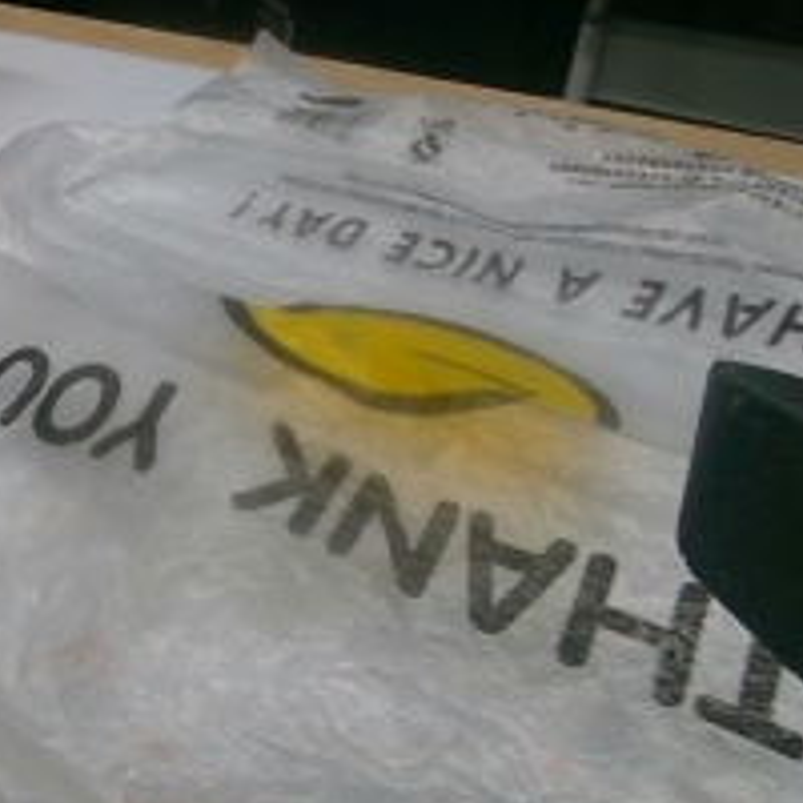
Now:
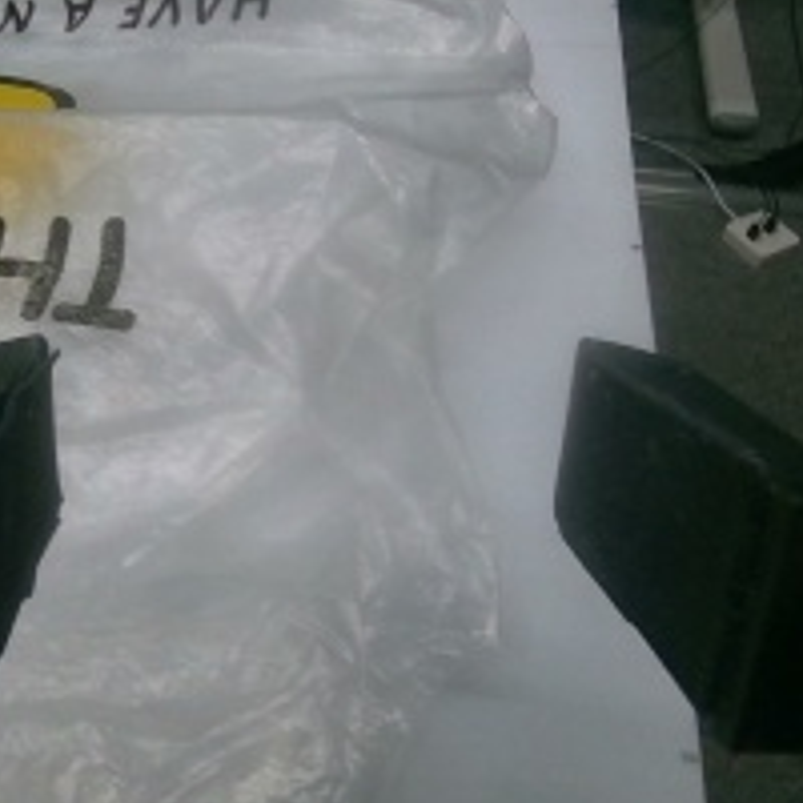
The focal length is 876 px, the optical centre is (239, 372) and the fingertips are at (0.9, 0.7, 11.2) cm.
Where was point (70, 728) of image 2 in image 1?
out of view
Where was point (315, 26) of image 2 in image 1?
out of view
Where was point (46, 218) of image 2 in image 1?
[672, 577]
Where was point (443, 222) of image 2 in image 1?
out of view
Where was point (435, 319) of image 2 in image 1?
out of view
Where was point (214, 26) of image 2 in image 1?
[743, 343]
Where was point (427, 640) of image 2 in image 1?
out of view
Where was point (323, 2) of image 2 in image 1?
out of view
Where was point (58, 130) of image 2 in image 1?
[635, 451]
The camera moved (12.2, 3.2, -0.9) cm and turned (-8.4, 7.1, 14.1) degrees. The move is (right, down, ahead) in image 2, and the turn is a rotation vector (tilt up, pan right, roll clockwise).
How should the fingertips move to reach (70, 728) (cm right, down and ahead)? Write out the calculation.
Match in image 1: out of view, so can't triangulate
Depth by eye ≈ 15.0 cm
Right of the camera = (x − centre x) × depth ÷ focal length = (70 − 239) × 15.0 ÷ 876 = -2.9 cm
Down from the camera = (y − centre y) × depth ÷ focal length = (728 − 372) × 15.0 ÷ 876 = 6.1 cm
Offset = (right, down, depth) − fingertips = (-2.9, 6.1, 15.0) − (0.9, 0.7, 11.2) = (-3.8, 5.4, 3.8) cm
Between the fingers? no
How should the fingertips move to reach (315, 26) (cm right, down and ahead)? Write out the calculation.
Match in image 1: out of view, so can't triangulate
Depth by eye ≈ 27.4 cm
Right of the camera = (x − centre x) × depth ÷ focal length = (315 − 239) × 27.4 ÷ 876 = 2.4 cm
Down from the camera = (y − centre y) × depth ÷ focal length = (26 − 372) × 27.4 ÷ 876 = -10.8 cm
Offset = (right, down, depth) − fingertips = (2.4, -10.8, 27.4) − (0.9, 0.7, 11.2) = (1.5, -11.5, 16.2) cm
Between the fingers? no
